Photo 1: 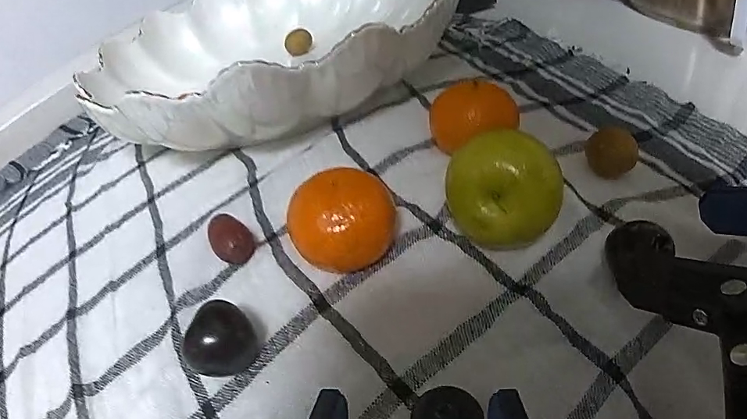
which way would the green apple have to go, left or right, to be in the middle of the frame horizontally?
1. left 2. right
1
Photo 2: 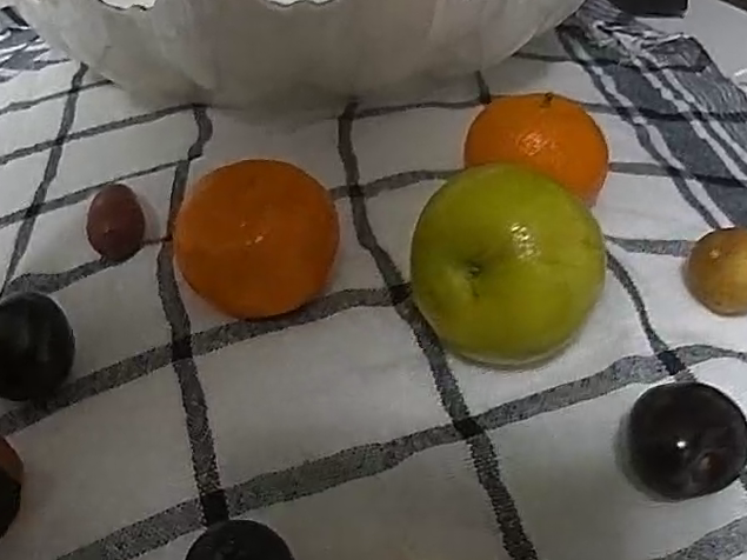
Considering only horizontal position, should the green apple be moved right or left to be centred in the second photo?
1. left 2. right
1
